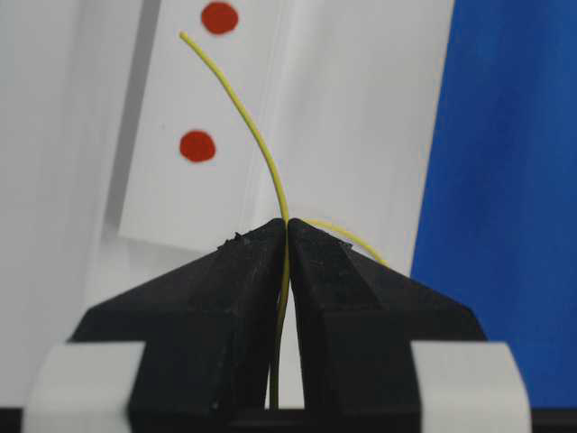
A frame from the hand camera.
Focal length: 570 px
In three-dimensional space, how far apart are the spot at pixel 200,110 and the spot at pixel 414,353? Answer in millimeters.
217 mm

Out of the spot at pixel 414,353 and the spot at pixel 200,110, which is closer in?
the spot at pixel 414,353

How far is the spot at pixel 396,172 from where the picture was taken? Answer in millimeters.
293 mm

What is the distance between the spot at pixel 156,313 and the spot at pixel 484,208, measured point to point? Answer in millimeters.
257 mm

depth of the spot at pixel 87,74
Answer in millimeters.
287 mm

